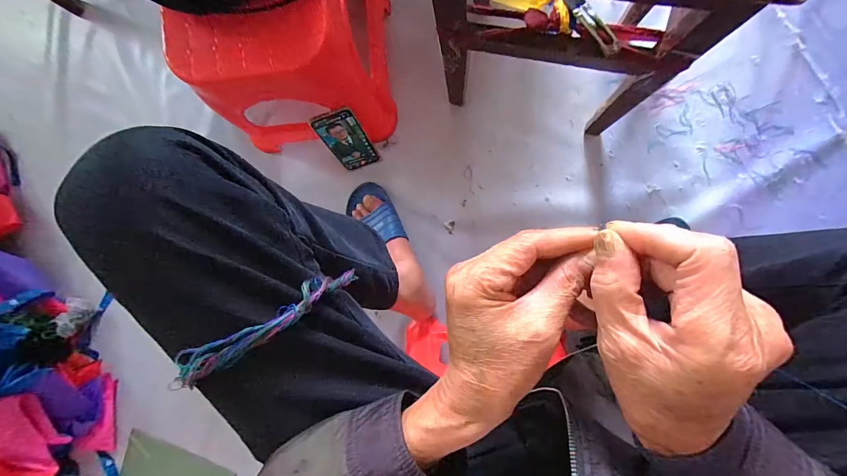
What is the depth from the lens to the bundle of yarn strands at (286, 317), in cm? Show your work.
Opposite edges: (174, 379), (357, 276)
Actual size across the line of sight ≈ 17.1 cm
Size in pixels = √((357 − 174)² + (379 − 276)²) = 210 px
Focal length ≈ 360 px
Depth = focal length × actual size ÷ size in pixels = 360 × 17.1 ÷ 210 = 29.3 cm
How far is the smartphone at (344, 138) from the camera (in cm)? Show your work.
Opposite edges: (327, 112), (362, 167)
Actual size across the line of sight ≈ 12.0 cm
Size in pixels = √((362 − 327)² + (167 − 112)²) = 65 px
Depth = focal length × actual size ÷ size in pixels = 360 × 12.0 ÷ 65 = 66.5 cm
